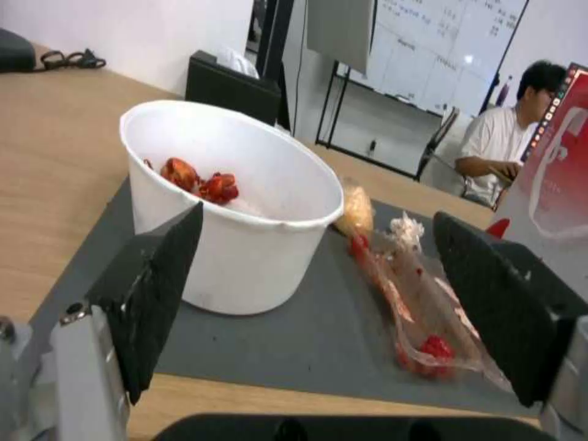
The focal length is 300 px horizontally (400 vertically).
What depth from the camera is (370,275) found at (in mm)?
407

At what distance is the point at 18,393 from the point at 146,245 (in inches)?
1.53

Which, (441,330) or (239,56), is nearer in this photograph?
(441,330)

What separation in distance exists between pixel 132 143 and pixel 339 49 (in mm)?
1780

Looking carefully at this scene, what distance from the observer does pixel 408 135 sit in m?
3.30

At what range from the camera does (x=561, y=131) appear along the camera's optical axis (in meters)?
0.44

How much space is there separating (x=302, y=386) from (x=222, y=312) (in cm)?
8.9

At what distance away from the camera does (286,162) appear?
0.41 metres

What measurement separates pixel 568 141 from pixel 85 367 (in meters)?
0.58

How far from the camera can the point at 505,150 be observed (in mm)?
1980

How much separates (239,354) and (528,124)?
2.37 metres

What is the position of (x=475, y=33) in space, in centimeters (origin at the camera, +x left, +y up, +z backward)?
(-179.5, 138.7, -290.9)

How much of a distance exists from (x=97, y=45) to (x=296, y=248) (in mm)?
705

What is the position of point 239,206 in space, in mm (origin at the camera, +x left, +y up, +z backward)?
(75, 16, -412)

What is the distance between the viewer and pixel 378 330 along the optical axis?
0.34 m

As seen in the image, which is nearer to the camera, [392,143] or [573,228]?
[573,228]

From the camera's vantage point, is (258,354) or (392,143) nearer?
(258,354)

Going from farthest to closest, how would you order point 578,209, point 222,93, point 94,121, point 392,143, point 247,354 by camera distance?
point 392,143 > point 222,93 > point 94,121 > point 578,209 > point 247,354

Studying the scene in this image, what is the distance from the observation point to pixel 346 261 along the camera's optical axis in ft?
1.40

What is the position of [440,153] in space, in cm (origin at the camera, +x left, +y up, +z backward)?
(-113.6, 39.4, -229.0)

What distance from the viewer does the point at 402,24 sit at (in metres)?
2.78

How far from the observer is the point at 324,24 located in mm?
1840

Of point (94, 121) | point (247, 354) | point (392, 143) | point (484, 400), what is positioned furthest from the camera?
point (392, 143)
